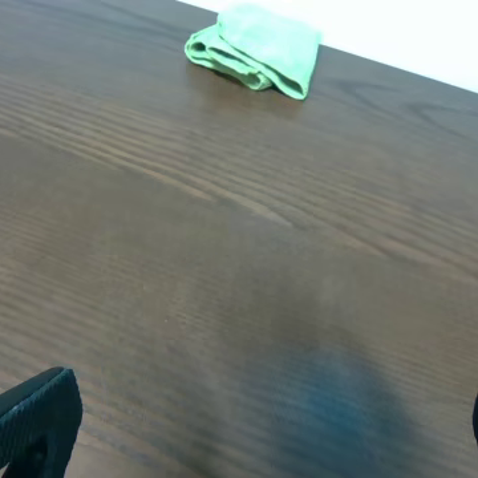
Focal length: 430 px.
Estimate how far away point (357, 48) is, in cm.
57.0
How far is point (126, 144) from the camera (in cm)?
35.0
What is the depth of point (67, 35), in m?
0.45
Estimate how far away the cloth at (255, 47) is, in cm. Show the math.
Physical size ~ 11.8 cm
Opposite edges: (205, 29), (312, 69)
Size in pixels = sqrt((312 - 205)**2 + (69 - 29)**2) = 114 px
Distance from the camera = focal length * physical size / size in pixels = 430 * 11.8 / 114 = 44.5 cm
